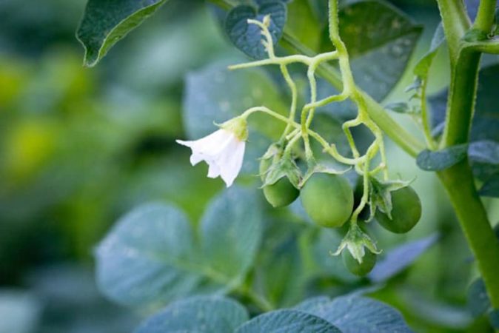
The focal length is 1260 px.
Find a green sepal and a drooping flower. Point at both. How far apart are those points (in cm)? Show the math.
Green sepal: pixel (320, 170), depth ≈ 43.0 cm
Drooping flower: pixel (221, 149), depth ≈ 43.7 cm
Offset across the image ≈ 3.5 cm
Depth offset = 43.7 - 43.0 = 0.7 cm
Distance = sqrt(offset across the image^2 + depth offset^2) = sqrt(3.5^2 + 0.7^2) = 3.6 cm
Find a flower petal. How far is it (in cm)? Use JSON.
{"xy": [232, 161], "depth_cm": 43.8}
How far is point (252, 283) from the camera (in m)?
0.580
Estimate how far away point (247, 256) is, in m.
0.567
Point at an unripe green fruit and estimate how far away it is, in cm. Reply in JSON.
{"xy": [327, 199], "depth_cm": 41.9}
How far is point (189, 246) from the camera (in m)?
0.593
